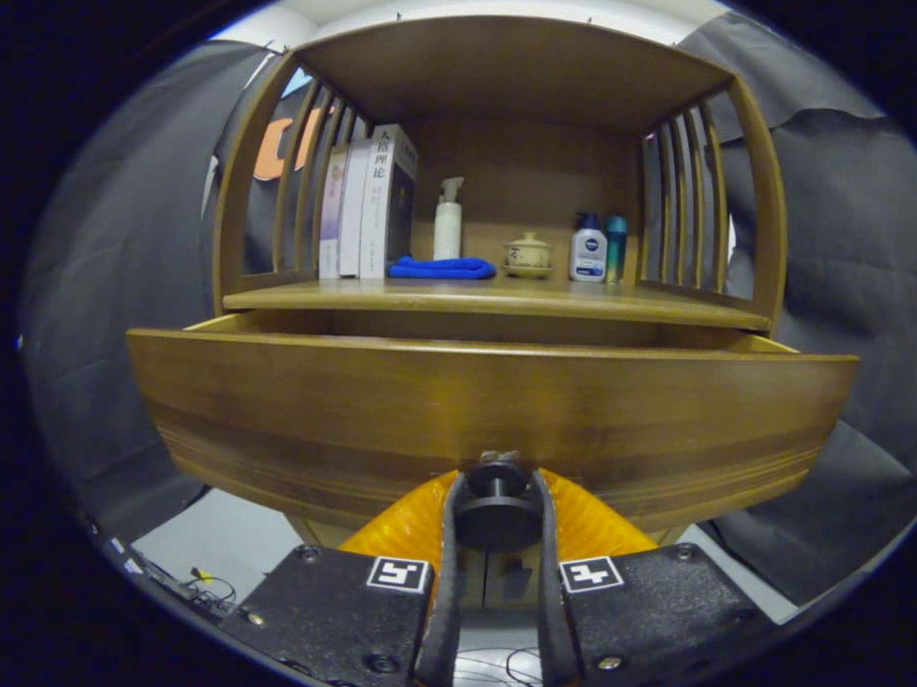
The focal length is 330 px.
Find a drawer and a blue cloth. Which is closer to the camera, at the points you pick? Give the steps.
Drawer: at (321, 405), depth ~ 13.2 cm
Blue cloth: at (456, 267), depth ~ 42.4 cm
Compare the depths: 13.2 < 42.4
Closer to the camera: drawer
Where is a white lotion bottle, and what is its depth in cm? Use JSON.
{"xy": [447, 229], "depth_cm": 49.6}
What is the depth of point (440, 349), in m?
0.13
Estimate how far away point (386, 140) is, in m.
0.34
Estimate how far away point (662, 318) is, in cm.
23.7
